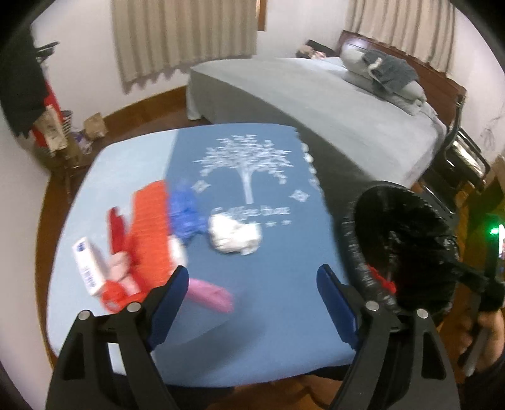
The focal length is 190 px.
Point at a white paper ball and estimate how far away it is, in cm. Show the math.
Pixel: (235, 235)
Opposite edges: (208, 229), (260, 243)
Span in pixels = √((260 - 208)² + (243 - 229)²) = 54 px
True span ≈ 7.6 cm
Depth = focal length · true span / span in pixels = 190 · 7.6 / 54 = 26.7 cm
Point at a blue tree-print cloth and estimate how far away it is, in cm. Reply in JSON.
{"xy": [268, 315], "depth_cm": 23.6}
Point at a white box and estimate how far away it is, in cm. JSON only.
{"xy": [90, 268], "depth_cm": 19.8}
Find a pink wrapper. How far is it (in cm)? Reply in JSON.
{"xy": [210, 295], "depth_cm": 21.7}
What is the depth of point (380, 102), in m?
0.971
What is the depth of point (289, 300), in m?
0.248
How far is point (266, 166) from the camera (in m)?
0.402
